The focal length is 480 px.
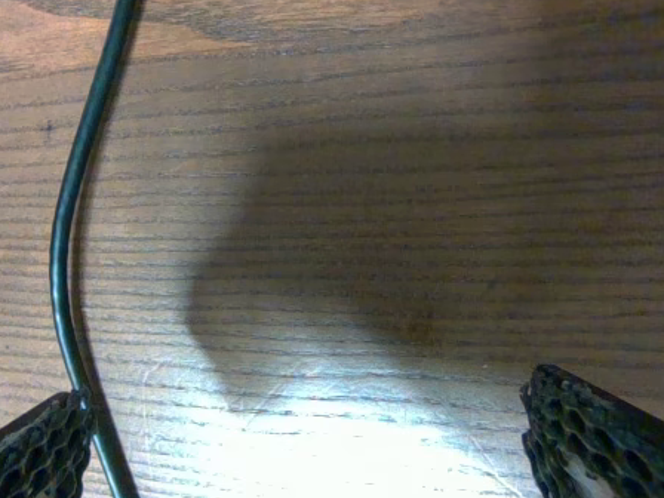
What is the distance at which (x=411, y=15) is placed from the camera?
112 millimetres

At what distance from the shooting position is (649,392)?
0.111 m

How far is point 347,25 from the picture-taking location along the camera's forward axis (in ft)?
0.376

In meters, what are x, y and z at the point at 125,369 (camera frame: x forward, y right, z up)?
(0.130, -0.058, -0.034)

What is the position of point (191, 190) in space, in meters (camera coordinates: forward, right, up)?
(0.123, -0.037, 0.015)

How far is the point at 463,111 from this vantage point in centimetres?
11.2

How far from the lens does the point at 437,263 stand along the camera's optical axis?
11.6cm

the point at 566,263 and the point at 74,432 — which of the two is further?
the point at 566,263

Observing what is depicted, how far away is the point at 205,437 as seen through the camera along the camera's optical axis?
12.8cm

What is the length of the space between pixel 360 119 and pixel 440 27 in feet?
0.088

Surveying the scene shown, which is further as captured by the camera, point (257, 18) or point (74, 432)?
point (257, 18)

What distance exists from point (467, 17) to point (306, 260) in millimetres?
67

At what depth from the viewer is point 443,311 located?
11.6cm

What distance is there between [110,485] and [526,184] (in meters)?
0.135

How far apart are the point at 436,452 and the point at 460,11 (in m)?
0.103

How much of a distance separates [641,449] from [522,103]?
73mm

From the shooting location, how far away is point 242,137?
12.1cm

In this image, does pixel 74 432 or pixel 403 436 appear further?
pixel 403 436

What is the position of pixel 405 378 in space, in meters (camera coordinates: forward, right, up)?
(0.119, 0.018, -0.031)

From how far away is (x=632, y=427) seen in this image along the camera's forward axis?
7.2 centimetres

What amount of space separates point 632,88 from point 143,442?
0.487 feet
